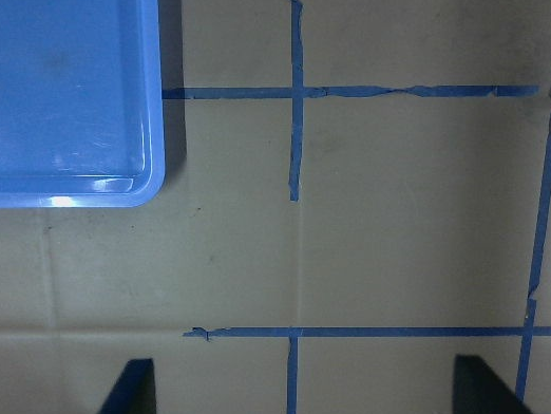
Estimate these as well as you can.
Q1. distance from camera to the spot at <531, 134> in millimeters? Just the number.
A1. 460

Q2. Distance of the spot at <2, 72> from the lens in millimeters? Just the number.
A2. 438

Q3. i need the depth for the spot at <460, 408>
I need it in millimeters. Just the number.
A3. 143

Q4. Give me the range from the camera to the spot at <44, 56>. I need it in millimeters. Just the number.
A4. 436

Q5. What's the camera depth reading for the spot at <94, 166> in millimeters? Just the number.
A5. 461

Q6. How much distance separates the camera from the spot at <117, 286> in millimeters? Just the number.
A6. 493

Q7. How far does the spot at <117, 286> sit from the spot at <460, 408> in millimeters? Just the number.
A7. 409

